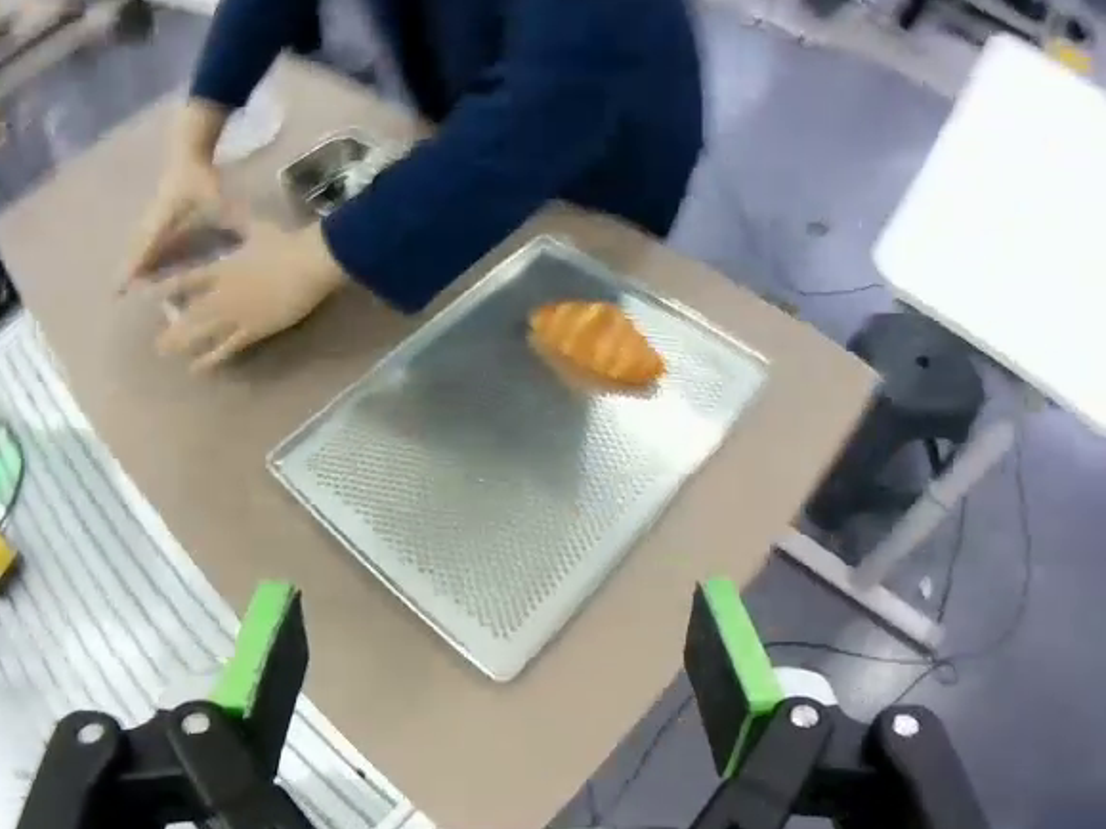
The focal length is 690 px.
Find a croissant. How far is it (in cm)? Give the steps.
Location: (595, 335)
Edge pixels: (540, 309), (664, 368)
Apparent span = √((664 - 540)² + (368 - 309)²) = 137 px
True span ≈ 13.6 cm
Depth = focal length × true span / apparent span = 690 × 13.6 / 137 = 68.5 cm
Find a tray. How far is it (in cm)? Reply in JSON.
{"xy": [488, 486], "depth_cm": 61.2}
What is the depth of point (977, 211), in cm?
81.1
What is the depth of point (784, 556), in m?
1.431
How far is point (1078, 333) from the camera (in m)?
0.675
